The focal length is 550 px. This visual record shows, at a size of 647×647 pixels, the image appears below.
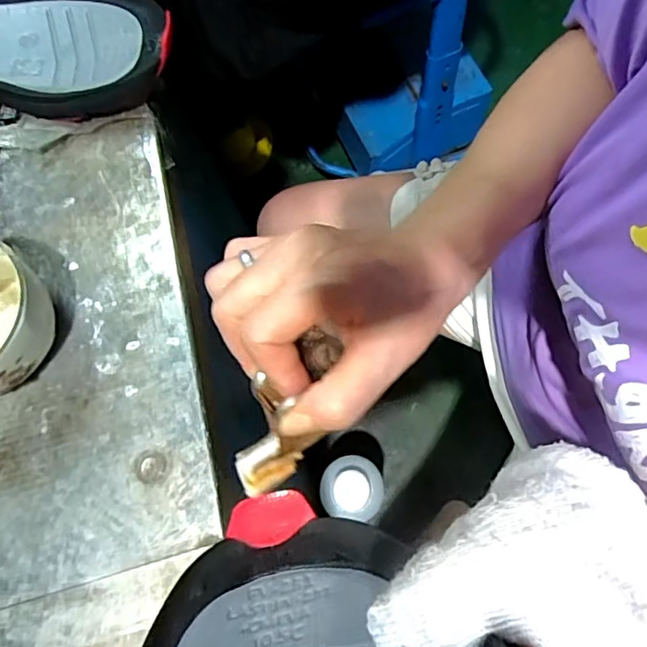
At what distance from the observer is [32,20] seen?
17.93 inches

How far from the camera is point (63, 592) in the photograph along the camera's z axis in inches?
14.15

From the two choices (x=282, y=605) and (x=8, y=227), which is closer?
(x=282, y=605)

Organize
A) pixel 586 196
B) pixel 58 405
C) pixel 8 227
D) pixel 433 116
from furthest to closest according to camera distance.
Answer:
pixel 433 116 → pixel 8 227 → pixel 58 405 → pixel 586 196

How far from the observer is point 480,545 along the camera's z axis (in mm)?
171

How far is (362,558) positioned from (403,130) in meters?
0.852

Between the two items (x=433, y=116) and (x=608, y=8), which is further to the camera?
(x=433, y=116)

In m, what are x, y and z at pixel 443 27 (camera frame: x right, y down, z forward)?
(0.157, -0.388, 0.659)

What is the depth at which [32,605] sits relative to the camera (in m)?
0.360

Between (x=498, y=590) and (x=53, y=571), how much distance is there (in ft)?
0.980

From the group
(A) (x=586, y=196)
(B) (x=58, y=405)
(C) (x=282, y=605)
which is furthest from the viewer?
(B) (x=58, y=405)

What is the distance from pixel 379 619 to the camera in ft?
0.596

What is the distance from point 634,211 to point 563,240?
0.047 meters

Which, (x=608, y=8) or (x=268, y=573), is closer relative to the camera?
(x=268, y=573)

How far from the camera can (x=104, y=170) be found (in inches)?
16.97

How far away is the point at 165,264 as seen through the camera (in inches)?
15.84

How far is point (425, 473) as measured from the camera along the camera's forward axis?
0.556 m

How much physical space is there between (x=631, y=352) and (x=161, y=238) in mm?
319

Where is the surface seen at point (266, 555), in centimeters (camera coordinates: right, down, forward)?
(-2.3, 9.6, 24.8)

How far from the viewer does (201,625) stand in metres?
0.219

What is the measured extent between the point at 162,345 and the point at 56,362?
7.2cm

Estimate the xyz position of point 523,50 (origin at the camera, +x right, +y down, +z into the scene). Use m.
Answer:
(0.488, -0.667, 1.224)

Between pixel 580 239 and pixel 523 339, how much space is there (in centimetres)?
13.9
